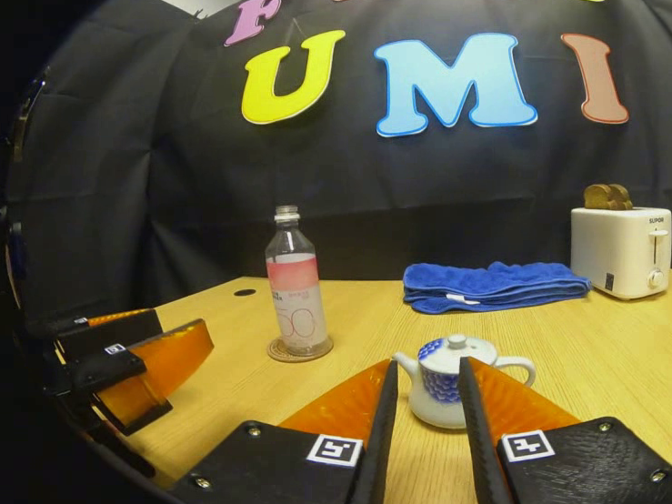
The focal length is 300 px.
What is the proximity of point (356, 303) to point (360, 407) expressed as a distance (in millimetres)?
449

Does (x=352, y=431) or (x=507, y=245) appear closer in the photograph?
(x=352, y=431)

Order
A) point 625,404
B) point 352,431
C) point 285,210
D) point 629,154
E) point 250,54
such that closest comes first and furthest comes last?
point 352,431, point 625,404, point 285,210, point 629,154, point 250,54

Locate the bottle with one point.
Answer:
(296, 285)

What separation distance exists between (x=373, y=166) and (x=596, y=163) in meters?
0.55

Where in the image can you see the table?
(657, 376)

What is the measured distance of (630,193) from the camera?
0.41 metres

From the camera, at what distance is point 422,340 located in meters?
0.34

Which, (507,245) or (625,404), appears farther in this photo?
(507,245)

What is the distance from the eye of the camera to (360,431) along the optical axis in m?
0.08

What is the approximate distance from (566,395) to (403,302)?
356 mm

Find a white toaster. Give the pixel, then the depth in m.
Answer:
(621, 251), 0.280 m

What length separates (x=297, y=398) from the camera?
10.07 inches

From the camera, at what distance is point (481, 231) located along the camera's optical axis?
585 mm

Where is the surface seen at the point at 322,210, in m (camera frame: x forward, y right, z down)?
(0.723, -0.036, -0.115)

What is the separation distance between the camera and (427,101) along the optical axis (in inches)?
22.91

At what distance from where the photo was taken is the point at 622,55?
1.045ft

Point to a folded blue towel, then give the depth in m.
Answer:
(489, 285), 0.444 m

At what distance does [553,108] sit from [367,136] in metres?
0.47

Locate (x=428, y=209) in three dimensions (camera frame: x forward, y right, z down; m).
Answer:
(0.623, 0.207, -0.109)

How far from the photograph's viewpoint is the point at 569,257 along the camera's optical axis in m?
0.51
